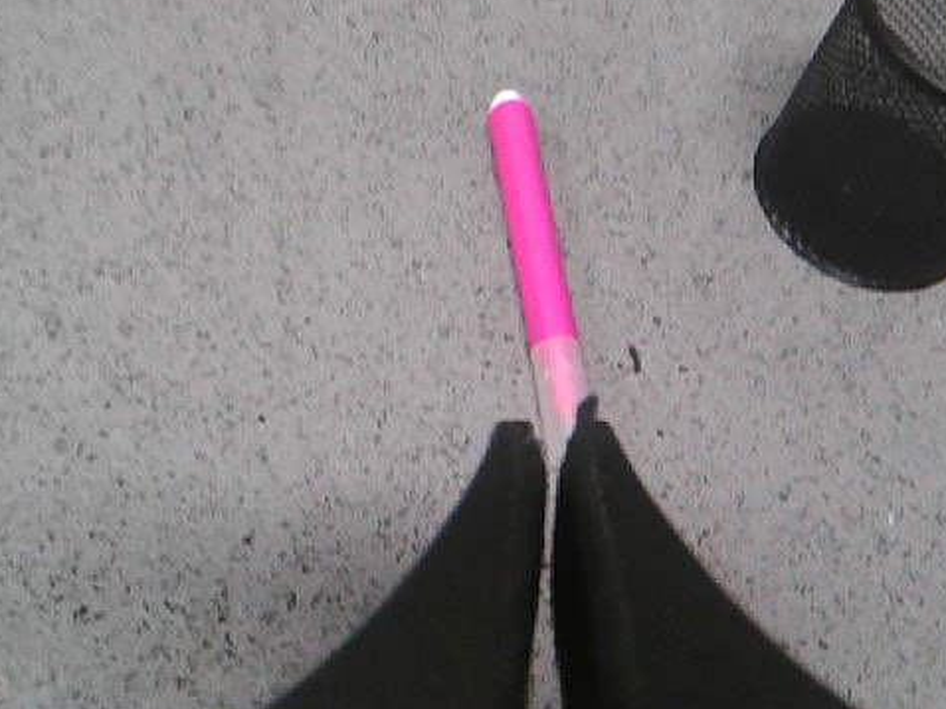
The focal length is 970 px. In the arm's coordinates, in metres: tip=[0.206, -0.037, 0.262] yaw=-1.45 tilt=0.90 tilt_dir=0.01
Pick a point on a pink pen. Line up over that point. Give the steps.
Pink pen: pixel (513, 129)
Spot straight below the gripper: (445, 652)
Error right in the image ~ 0.011 m
Error up in the image ~ 0.161 m
Image right, in the arm's axes = (cos(yaw), sin(yaw)) = (cos(-1.45), sin(-1.45)) = (0.121, -0.993)
Image up, in the arm's axes = (-sin(yaw), cos(yaw)) = (0.993, 0.121)
Move = error right * image right + error up * image up = 0.011 * (0.121, -0.993) + 0.161 * (0.993, 0.121) = (0.161, 0.009) m
Goal = tip + move = (0.206, -0.037) + (0.161, 0.009) = (0.367, -0.028) m
Length of the move = sqrt(0.161**2 + 0.009**2) = 0.161 m
Lined up before moving (within 0.02 m)? 0.161 >= 0.02, so no
